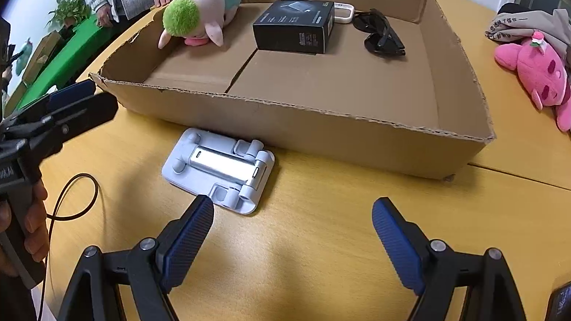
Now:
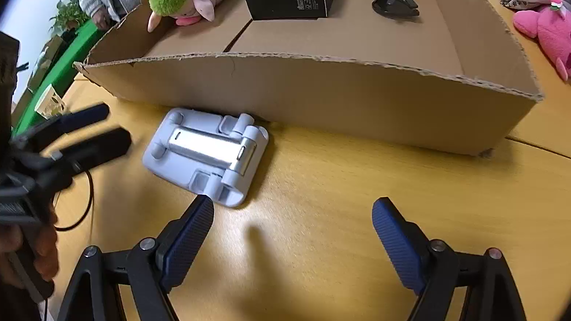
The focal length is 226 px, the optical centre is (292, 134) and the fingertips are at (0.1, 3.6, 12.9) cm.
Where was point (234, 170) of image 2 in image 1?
[250, 186]
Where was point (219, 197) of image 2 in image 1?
[235, 206]
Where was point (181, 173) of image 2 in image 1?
[201, 186]
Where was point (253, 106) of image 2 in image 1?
[263, 134]
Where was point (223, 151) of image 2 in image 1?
[239, 170]
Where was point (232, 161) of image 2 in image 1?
[248, 178]
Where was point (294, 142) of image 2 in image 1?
[294, 165]
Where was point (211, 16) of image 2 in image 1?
[220, 42]
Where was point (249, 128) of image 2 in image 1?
[261, 152]
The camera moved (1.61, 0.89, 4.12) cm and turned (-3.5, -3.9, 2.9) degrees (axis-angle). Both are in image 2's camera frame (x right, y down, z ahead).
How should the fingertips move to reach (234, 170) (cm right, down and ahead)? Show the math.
In image 1: (250, 186)
Lens distortion: small
Without the rotation = (250, 186) rotated by (3.5, 3.9, -2.9) degrees = (268, 173)
Disparity in x = 268 − 234 = 34 px
Pixels from centre = 268 − 292 = -24 px
Depth = (focal length × move right − pixels from centre × move ahead) ÷ disparity = (226 × 1.61 − (-24) × 4.12) ÷ 34 = (363.86 − (-98.88)) ÷ 34 = 462.74 ÷ 34 = 13.6 cm
Right of the camera = (x − centre x) × depth ÷ focal length = (234 − 292) × 13.6 ÷ 226 = -3.5 cm
Down from the camera = (y − centre y) × depth ÷ focal length = (170 − 134) × 13.6 ÷ 226 = 2.2 cm
Offset = (right, down, depth) − fingertips = (-3.5, 2.2, 13.6) − (0.1, 3.6, 12.9) = (-3.6, -1.4, 0.7) cm
Would closing now pinch that exact spot? maybe
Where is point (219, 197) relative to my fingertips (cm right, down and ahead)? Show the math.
In image 1: (235, 206)
Lens distortion: small
Without the rotation = (235, 206) rotated by (3.5, 3.9, -2.9) degrees = (255, 192)
Disparity in x = 255 − 219 = 36 px
Pixels from centre = 255 − 292 = -37 px
Depth = (focal length × move right − pixels from centre × move ahead) ÷ disparity = (226 × 1.61 − (-37) × 4.12) ÷ 36 = (363.86 − (-152.44)) ÷ 36 = 516.3 ÷ 36 = 14.3 cm
Right of the camera ≈ -4.9 cm
Down from the camera ≈ 4.2 cm
Offset = (right, down, depth) − fingertips = (-4.9, 4.2, 14.3) − (0.1, 3.6, 12.9) = (-5.0, 0.6, 1.4) cm
Would closing now pinch that exact spot? no
